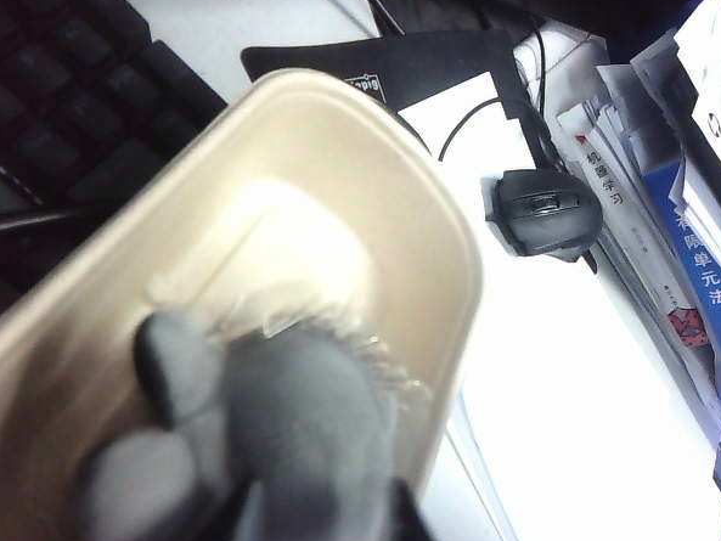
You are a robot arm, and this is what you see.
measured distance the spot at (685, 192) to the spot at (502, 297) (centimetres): 15.8
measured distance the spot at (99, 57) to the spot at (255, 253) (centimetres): 8.2
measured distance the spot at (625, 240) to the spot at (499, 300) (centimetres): 18.6
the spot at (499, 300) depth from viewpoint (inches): 13.7
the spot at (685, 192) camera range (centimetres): 38.4
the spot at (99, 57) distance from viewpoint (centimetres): 18.2
